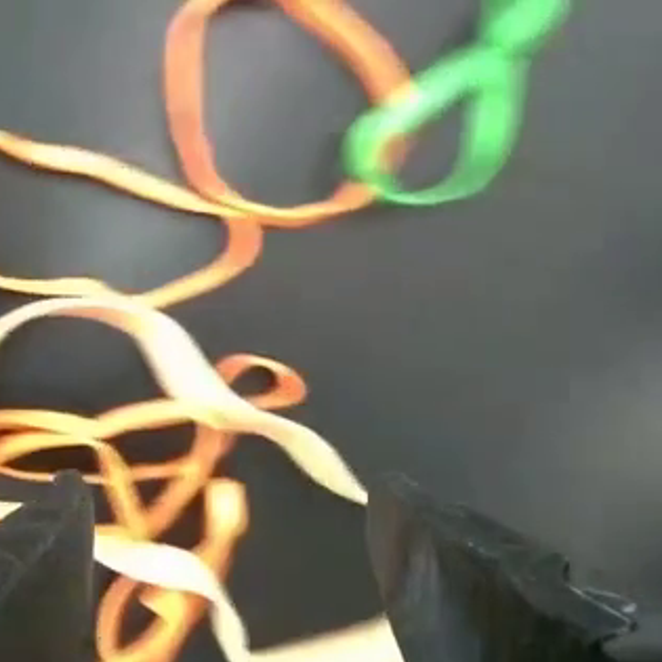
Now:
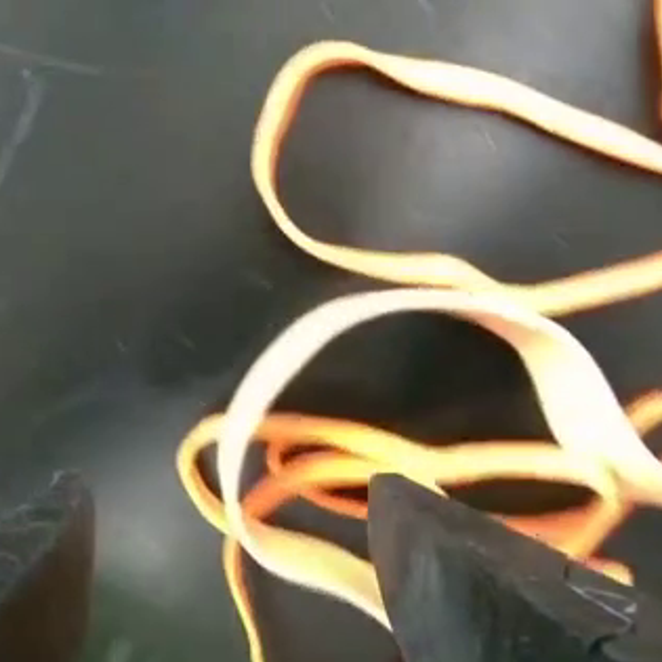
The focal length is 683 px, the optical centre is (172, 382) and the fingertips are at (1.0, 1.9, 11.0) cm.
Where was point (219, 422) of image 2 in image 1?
out of view
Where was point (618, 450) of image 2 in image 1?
[217, 398]
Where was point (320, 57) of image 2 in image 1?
out of view
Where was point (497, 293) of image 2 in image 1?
[116, 297]
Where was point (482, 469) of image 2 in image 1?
[127, 425]
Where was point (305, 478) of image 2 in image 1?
out of view
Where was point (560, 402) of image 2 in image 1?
[171, 369]
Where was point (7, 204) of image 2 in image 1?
out of view
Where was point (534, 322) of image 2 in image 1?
[147, 314]
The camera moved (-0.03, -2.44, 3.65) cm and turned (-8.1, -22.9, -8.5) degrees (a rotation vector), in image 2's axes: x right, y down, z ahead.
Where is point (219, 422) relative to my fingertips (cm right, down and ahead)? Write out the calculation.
Same point in image 1: out of view, so can't triangulate
Depth ≈ 12.8 cm
Right of the camera = (x − centre x) × depth ÷ focal length = (219 − 172) × 12.8 ÷ 683 = 0.9 cm
Down from the camera = (y − centre y) × depth ÷ focal length = (422 − 382) × 12.8 ÷ 683 = 0.7 cm
Offset = (right, down, depth) − fingertips = (0.9, 0.7, 12.8) − (1.0, 1.9, 11.0) = (-0.1, -1.2, 1.8) cm
If I closed now, would that point be between the fingertips? no
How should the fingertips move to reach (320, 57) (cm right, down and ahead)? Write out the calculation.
Same point in image 1: out of view, so can't triangulate
Depth ≈ 10.9 cm
Right of the camera = (x − centre x) × depth ÷ focal length = (320 − 172) × 10.9 ÷ 683 = 2.4 cm
Down from the camera = (y − centre y) × depth ÷ focal length = (57 − 382) × 10.9 ÷ 683 = -5.2 cm
Offset = (right, down, depth) − fingertips = (2.4, -5.2, 10.9) − (1.0, 1.9, 11.0) = (1.4, -7.1, -0.1) cm
If I closed now, would that point be between the fingertips? no
